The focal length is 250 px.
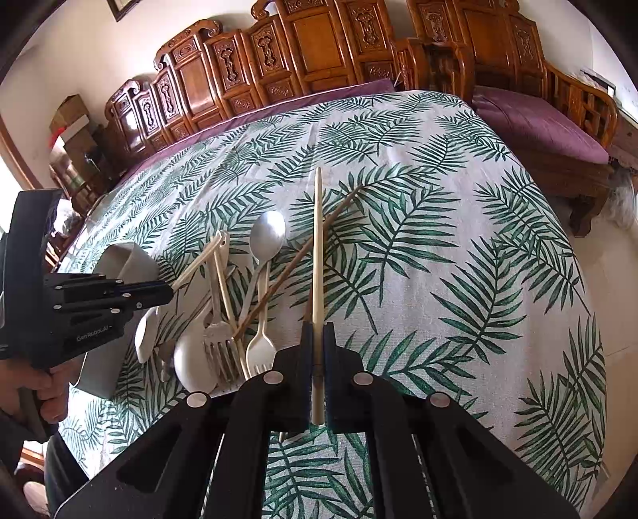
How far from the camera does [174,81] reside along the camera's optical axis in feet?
3.097

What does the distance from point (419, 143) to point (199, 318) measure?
0.348 meters

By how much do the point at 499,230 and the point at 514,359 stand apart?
12.3 centimetres

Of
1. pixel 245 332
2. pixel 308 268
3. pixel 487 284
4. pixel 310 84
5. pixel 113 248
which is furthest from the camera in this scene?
pixel 310 84

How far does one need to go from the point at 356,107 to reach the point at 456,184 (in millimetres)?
318

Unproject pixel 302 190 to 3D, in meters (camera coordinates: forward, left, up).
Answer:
(0.291, 0.019, 0.097)

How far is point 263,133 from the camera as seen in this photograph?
17.97 inches

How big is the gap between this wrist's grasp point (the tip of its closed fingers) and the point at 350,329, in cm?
5.4

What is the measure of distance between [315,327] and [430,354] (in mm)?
89

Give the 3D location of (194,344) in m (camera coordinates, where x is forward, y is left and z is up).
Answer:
(0.177, 0.101, -0.061)

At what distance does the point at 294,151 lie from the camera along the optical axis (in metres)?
0.361

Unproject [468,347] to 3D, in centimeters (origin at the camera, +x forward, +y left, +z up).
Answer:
(14.3, -10.6, -5.5)

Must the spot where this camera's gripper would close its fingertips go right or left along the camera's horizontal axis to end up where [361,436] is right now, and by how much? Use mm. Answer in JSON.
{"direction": "right", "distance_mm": 28}

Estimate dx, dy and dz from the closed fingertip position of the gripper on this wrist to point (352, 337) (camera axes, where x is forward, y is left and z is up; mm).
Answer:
(44, -24, -13)

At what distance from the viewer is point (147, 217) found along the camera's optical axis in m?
0.406

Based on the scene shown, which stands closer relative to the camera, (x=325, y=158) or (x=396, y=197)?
(x=396, y=197)

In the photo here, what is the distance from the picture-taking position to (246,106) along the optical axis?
3.440 ft

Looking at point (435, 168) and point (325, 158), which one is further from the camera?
point (325, 158)

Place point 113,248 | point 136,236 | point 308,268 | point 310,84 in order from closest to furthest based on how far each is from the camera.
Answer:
1. point 308,268
2. point 113,248
3. point 136,236
4. point 310,84

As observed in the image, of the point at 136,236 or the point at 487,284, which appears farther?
the point at 136,236

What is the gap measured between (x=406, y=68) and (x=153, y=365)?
3.084ft

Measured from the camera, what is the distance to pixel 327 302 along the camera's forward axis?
19.6 cm

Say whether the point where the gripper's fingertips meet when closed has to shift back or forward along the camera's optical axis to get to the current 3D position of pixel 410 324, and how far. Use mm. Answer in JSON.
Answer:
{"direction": "forward", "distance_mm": 38}

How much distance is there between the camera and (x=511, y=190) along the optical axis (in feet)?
0.677

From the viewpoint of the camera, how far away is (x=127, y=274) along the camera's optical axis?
23.0 centimetres

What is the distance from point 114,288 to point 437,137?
17.06 inches

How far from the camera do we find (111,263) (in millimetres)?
290
